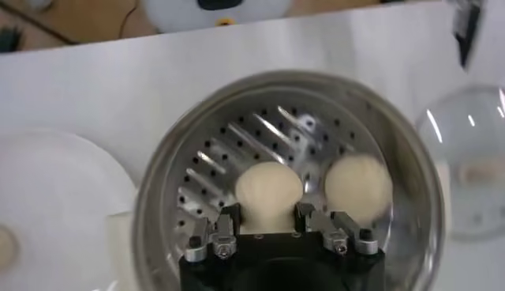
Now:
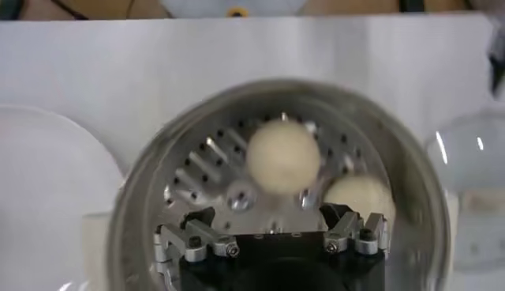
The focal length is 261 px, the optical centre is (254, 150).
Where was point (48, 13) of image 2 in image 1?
[44, 41]
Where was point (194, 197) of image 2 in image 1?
[204, 192]
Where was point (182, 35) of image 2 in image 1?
[177, 46]
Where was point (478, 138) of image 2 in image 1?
[468, 114]
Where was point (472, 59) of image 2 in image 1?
[452, 39]
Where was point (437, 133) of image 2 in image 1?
[428, 111]
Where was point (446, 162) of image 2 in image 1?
[440, 138]
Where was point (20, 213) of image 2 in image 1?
[42, 230]
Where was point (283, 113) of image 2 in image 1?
[279, 106]
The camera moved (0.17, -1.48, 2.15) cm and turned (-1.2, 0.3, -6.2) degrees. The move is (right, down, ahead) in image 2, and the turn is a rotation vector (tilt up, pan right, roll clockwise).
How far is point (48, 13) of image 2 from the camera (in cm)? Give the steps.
In image 1: (44, 41)
Lens distortion: small
With the camera's turn undone = (44, 41) rotated by (1.2, -0.3, 6.2) degrees = (53, 12)
Shift in x = 53 - 48 = 5 px, too small to triangulate
Estimated depth: about 101.7 cm
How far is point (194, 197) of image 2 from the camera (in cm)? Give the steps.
In image 1: (204, 192)
Lens distortion: small
With the camera's turn undone = (204, 192) rotated by (1.2, -0.3, 6.2) degrees = (199, 181)
Shift in y = 181 - 197 = -16 px
Pixels from centre = 181 - 150 = 31 px
Depth = (focal length * move down - pixels from centre * move ahead) / shift = (261 * (-1.48) - 31 * 2.15) / (-16) = (-386.28 - 66.65) / (-16) = -452.93 / (-16) = 28.3 cm
